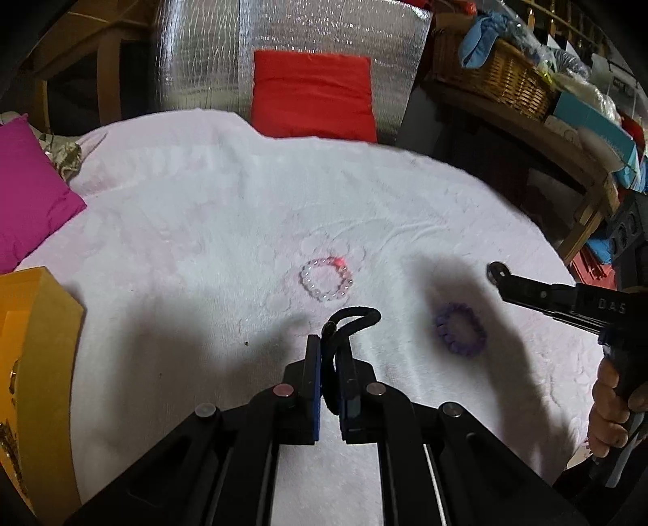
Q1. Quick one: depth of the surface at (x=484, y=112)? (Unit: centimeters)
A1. around 50.9 cm

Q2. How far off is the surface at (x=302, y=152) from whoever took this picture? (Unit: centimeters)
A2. around 44.6 cm

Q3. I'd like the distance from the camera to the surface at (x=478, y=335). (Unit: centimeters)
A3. around 20.1 cm

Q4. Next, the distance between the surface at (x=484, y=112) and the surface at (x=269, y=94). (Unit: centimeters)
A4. around 65.9 cm

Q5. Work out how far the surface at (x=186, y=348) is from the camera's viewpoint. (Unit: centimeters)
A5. around 16.2 cm

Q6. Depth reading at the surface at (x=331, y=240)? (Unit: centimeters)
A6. around 25.7 cm

